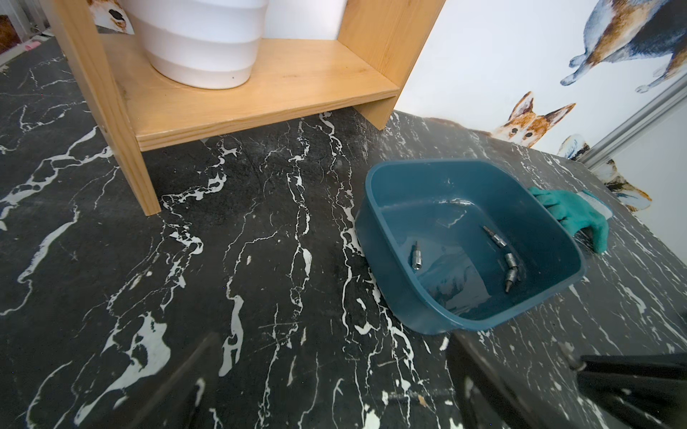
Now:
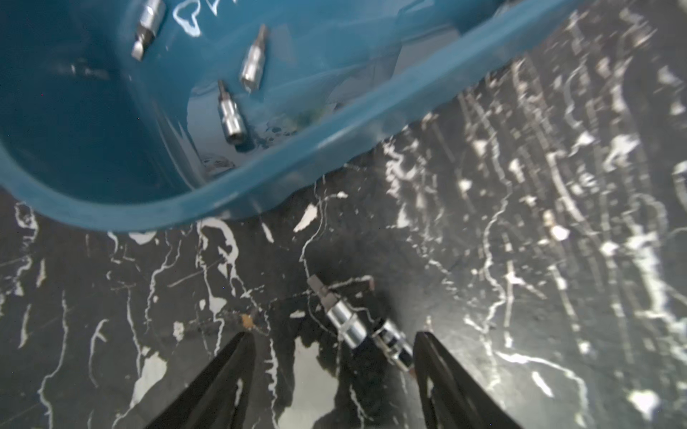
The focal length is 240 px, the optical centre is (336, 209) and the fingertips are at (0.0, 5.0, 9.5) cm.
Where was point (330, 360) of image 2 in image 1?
out of view
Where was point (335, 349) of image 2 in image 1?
out of view
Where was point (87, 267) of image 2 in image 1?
[331, 340]
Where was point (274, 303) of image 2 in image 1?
[435, 392]
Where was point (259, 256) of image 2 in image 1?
[424, 359]
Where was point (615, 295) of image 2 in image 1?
out of view
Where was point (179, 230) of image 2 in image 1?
[381, 331]
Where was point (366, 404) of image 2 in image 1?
out of view
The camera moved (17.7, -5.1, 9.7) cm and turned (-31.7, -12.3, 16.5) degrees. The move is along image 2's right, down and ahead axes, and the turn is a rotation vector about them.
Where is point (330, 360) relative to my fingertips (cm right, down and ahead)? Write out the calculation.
In image 1: out of view, so can't triangulate
Estimated depth ≈ 10.9 cm
Right of the camera ≈ -0.2 cm
Down from the camera ≈ 6.5 cm
From the fingertips = (right, down, depth) − fingertips = (-0.2, 6.5, 10.9) − (0.0, 5.0, 9.5) = (-0.2, 1.5, 1.4) cm
Is that point where the fingertips would close? no
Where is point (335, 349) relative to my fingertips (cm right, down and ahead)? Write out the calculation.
In image 1: out of view, so can't triangulate
Estimated depth ≈ 10.9 cm
Right of the camera ≈ 0.0 cm
Down from the camera ≈ 6.0 cm
From the fingertips = (right, down, depth) − fingertips = (0.0, 6.0, 10.9) − (0.0, 5.0, 9.5) = (0.0, 1.0, 1.4) cm
Is that point where the fingertips would close? maybe
